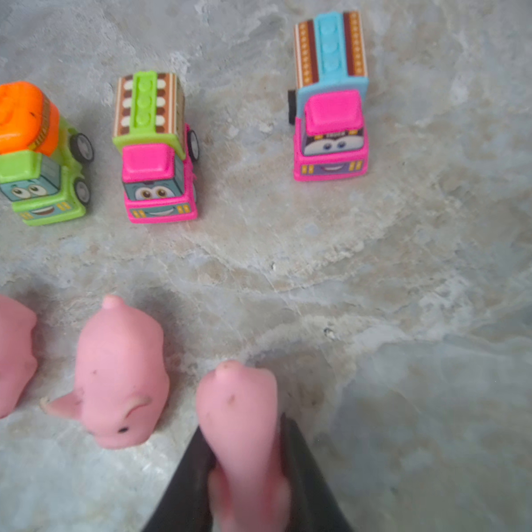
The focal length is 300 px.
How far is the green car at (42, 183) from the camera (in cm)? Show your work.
Actual size ≈ 4.2 cm
Edges: (12, 201), (93, 154)
Size in pixels = √((93 - 12)² + (201 - 154)²) = 94 px
Depth = focal length × actual size / size in pixels = 300 × 4.2 / 94 = 13.4 cm
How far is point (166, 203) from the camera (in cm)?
12.2
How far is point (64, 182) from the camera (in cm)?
13.2
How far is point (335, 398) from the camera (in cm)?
11.0
